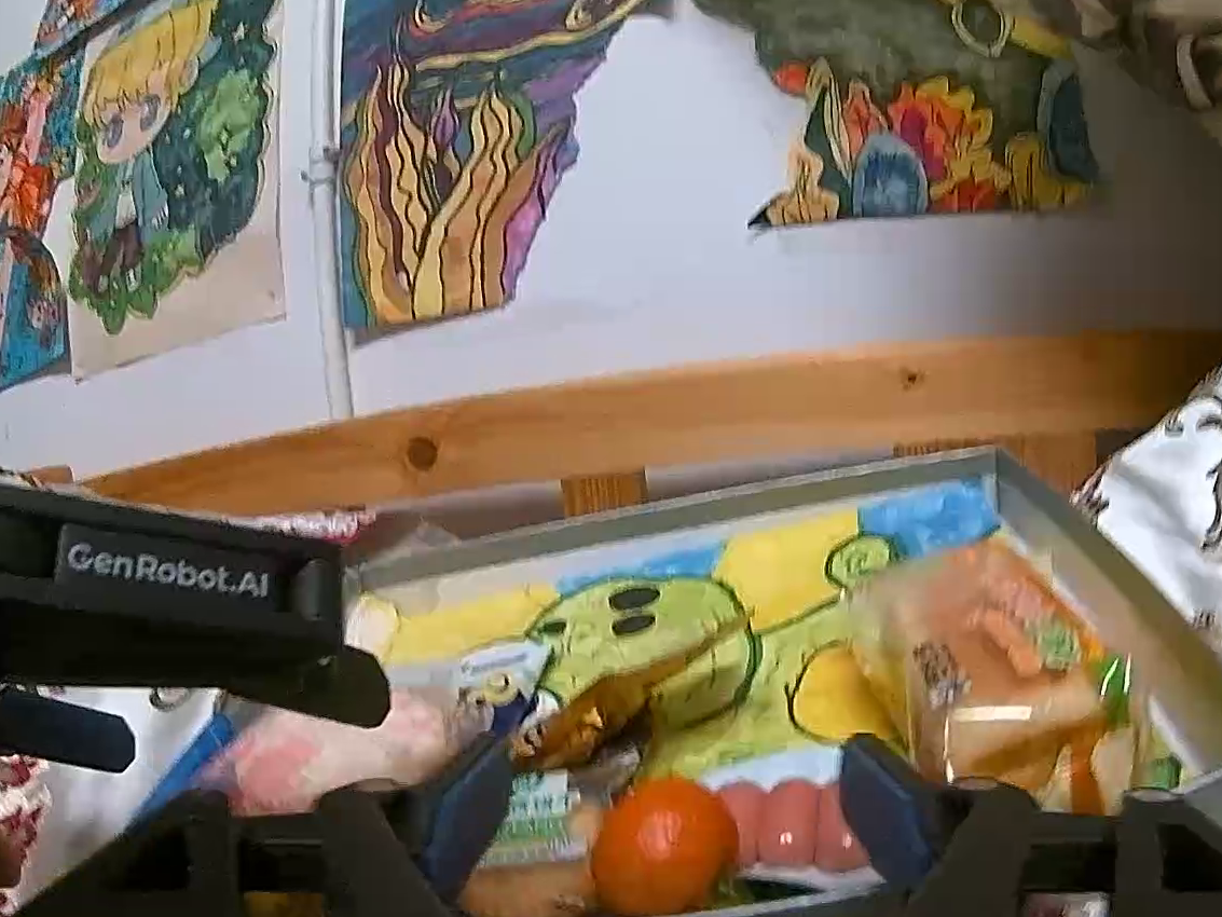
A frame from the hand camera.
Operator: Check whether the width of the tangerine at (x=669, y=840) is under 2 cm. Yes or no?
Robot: No
